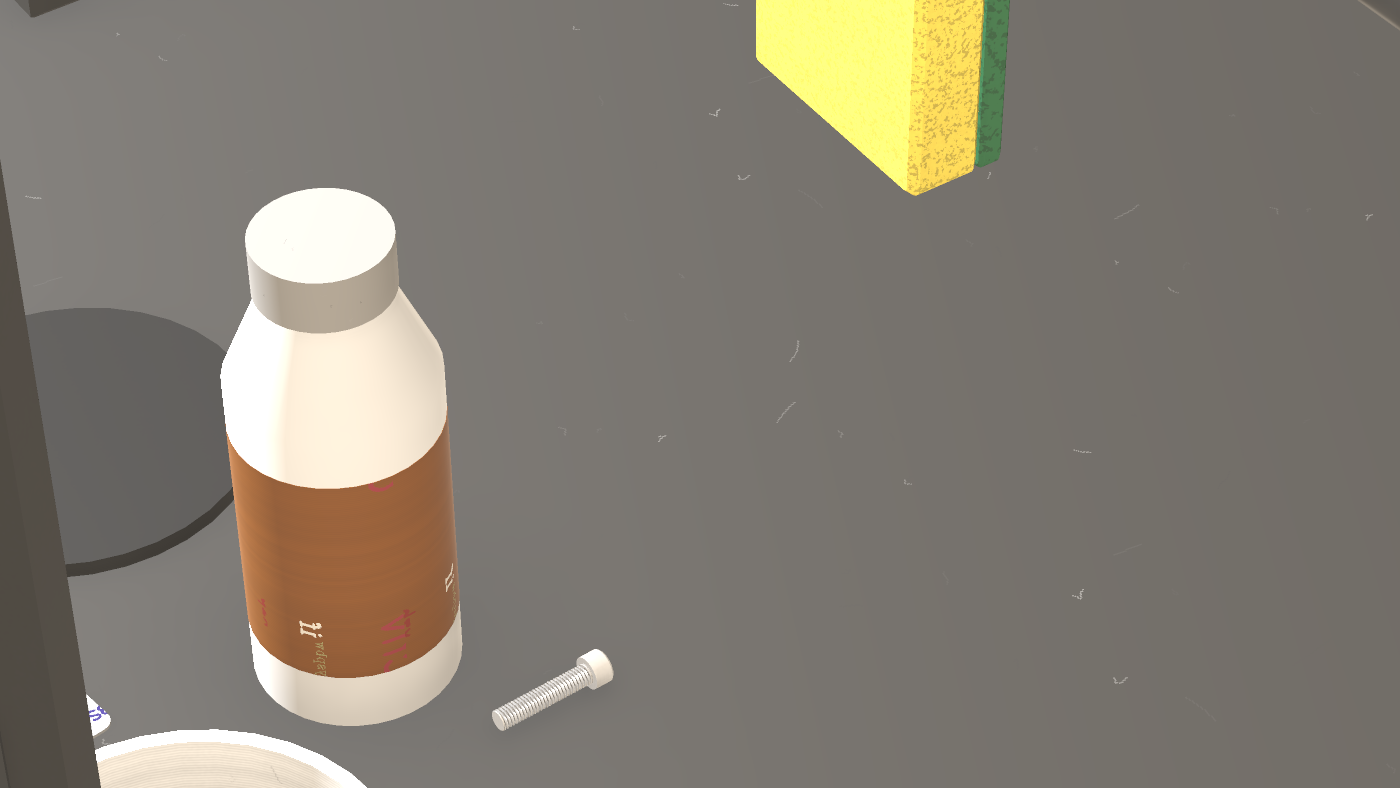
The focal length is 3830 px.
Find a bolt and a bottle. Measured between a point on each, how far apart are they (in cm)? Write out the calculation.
Bolt: at (556, 689), depth ≈ 82.6 cm
Bottle: at (341, 467), depth ≈ 77.5 cm
Offset in the image plane ≈ 6.4 cm
Depth offset = 82.6 - 77.5 = 5.1 cm
Total distance = √(offset in the image plane² + depth offset²) = √(6.4² + 5.1²) = 8.2 cm
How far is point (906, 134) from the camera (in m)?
0.811
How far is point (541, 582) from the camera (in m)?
0.858
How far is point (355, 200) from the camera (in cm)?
77.2
